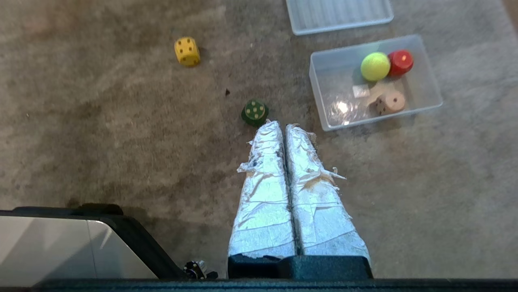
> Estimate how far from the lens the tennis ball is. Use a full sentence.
The distance between the lens and the tennis ball is 0.611 meters.
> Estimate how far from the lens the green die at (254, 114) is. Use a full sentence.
The distance between the lens and the green die at (254, 114) is 0.589 meters.
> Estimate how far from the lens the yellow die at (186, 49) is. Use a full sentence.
The distance between the lens and the yellow die at (186, 49) is 0.620 meters.
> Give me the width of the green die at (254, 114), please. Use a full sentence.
Edge to edge, the green die at (254, 114) spans 0.055 meters.
